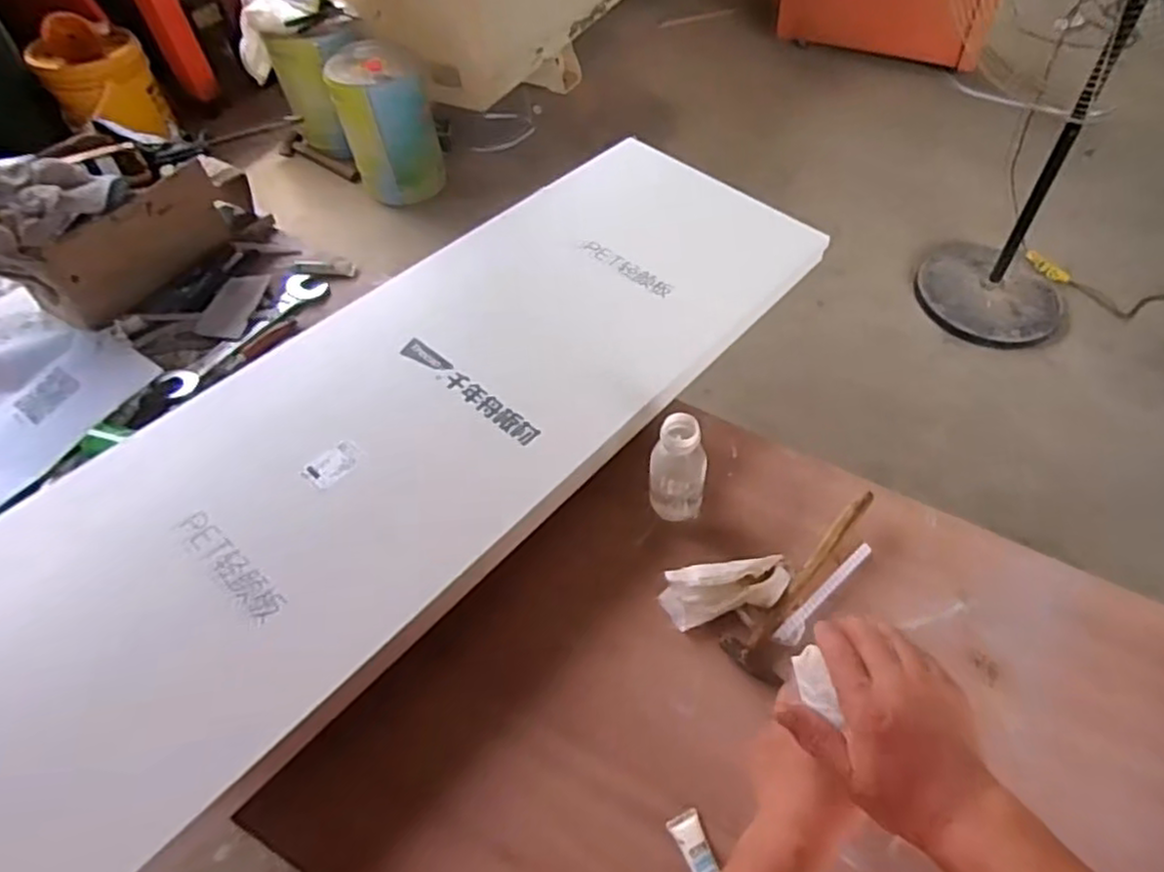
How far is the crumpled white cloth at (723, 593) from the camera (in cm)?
73.4
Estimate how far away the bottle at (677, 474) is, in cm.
76.1
